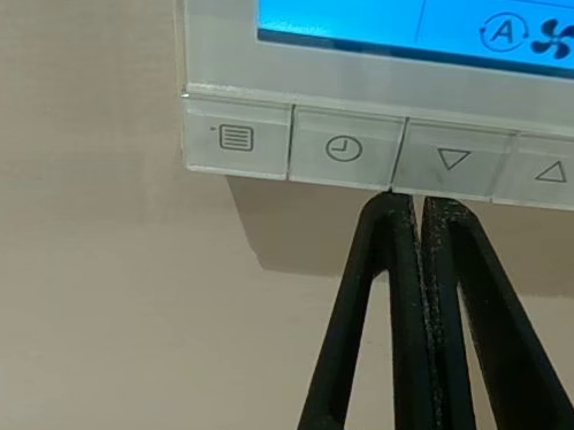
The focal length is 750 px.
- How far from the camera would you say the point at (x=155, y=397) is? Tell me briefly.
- I'd say 20.8 cm.
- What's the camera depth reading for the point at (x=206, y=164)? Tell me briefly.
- Looks like 11.8 cm.
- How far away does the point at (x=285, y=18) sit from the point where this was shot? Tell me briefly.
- Estimated at 9.9 cm.
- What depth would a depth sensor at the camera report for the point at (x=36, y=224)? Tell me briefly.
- Depth: 15.9 cm.
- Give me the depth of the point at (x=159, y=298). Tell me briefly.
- Its depth is about 17.4 cm.
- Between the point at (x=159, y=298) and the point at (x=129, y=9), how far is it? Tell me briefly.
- Looks like 7.5 cm.
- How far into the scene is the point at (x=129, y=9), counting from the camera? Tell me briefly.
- Looks like 11.9 cm.
